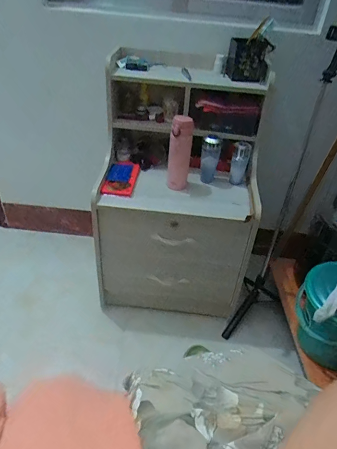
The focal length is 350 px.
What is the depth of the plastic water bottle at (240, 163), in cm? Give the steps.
Endpoints: (244, 141), (234, 185)
Actual size: about 14.1 cm
Size in the image = sqrt((244 - 234)^2 + (185 - 141)^2) = 45 px
Distance from the camera = focal length * actual size / size in the image = 350 * 14.1 / 45 = 109.7 cm
